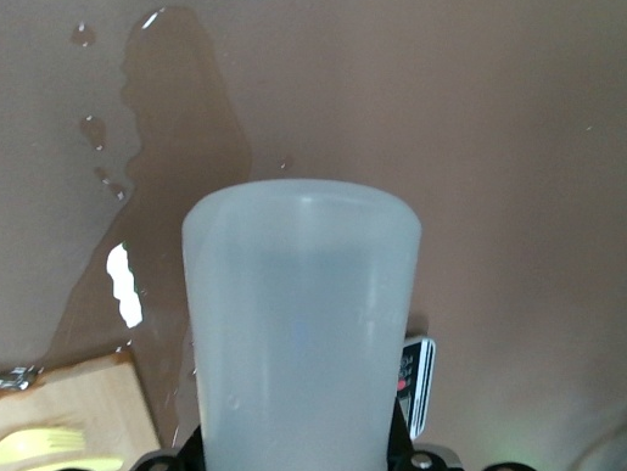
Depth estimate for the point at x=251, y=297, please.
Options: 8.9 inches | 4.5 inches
4.5 inches
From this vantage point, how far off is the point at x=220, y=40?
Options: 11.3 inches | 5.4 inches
11.3 inches
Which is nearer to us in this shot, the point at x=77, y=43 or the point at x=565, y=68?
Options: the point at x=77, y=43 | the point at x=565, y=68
the point at x=77, y=43
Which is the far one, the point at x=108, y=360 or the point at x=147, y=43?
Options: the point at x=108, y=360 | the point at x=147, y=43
the point at x=108, y=360
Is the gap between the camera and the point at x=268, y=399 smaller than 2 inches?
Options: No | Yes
No
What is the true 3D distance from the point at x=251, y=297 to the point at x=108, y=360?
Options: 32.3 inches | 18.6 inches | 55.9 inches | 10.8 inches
10.8 inches
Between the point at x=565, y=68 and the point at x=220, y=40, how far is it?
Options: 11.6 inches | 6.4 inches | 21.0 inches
11.6 inches
